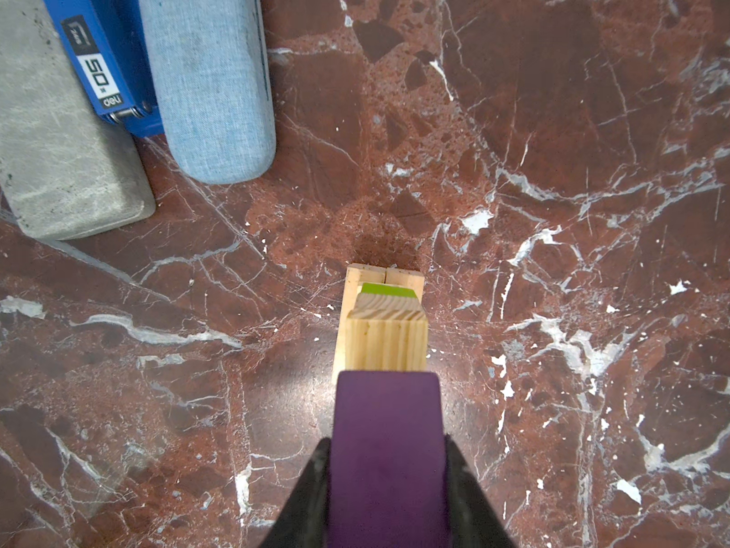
Operator: which one closer to camera, the purple block at 388,427 or the tan block at 387,342?
Robot: The purple block is nearer the lens.
Operator: How far back from the lens is the point at 600,230 (centimetres)? Roughly is fine.
Robot: Estimated at 21 centimetres.
Operator: what depth is the point at 143,318 at
Give it in centimetres. Roughly is fine.
Robot: Roughly 24 centimetres.
Operator: Depth check: which is nearer the camera, the point at 577,415 or the point at 352,456?
Robot: It's the point at 352,456.
Operator: Any idea how far the point at 352,456 is from the purple block at 388,427 (centimetres)? Roughly is fine.
Robot: Close to 1 centimetre.
Operator: Depth of the point at 325,284 from the viewer (centimetres)? Roughly is fine.
Robot: Around 23 centimetres.
